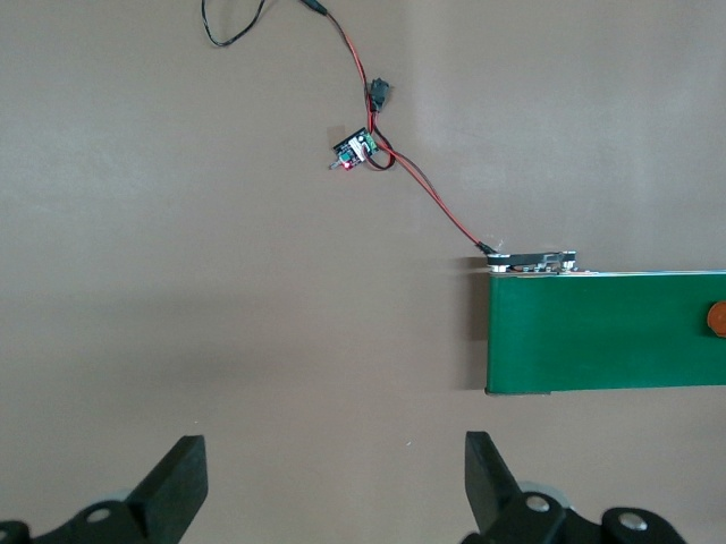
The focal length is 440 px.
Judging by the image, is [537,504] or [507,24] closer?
[537,504]

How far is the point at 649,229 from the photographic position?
602 mm

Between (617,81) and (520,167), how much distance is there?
168 millimetres

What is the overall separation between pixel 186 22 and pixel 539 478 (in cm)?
79.3

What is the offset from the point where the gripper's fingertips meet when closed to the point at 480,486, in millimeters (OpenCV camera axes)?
(44, 1, -33)

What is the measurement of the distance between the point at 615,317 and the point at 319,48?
50.4 cm

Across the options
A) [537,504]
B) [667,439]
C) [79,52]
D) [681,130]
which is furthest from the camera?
[667,439]

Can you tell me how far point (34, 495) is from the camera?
623mm

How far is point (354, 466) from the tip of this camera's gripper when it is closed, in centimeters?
52.0

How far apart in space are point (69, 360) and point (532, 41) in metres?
0.751

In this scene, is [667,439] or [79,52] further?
[667,439]

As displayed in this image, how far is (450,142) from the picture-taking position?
1.890 feet

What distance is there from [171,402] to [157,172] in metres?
0.316

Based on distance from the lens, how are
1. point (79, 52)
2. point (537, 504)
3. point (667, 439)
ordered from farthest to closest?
point (667, 439) > point (79, 52) > point (537, 504)

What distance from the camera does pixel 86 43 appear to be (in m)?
0.541

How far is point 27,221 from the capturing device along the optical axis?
56.9cm

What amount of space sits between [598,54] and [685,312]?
35.0cm

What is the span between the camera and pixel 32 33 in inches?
21.13

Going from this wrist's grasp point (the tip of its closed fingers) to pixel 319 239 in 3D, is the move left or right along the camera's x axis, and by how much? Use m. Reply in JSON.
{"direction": "left", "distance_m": 0.053}

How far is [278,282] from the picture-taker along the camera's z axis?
1.952 feet

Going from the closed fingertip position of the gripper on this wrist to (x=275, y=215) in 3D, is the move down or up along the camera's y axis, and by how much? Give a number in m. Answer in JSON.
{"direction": "up", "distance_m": 0.143}

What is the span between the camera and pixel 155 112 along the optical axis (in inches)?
21.90

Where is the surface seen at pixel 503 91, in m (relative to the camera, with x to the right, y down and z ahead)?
(0.178, -0.242, 0.569)

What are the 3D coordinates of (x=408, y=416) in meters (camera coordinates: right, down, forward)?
(0.061, 0.200, 0.630)

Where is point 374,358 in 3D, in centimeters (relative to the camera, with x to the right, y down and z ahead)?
(1.1, 11.4, 61.5)

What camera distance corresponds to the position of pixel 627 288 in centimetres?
54.2

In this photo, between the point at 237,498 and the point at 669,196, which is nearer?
the point at 669,196
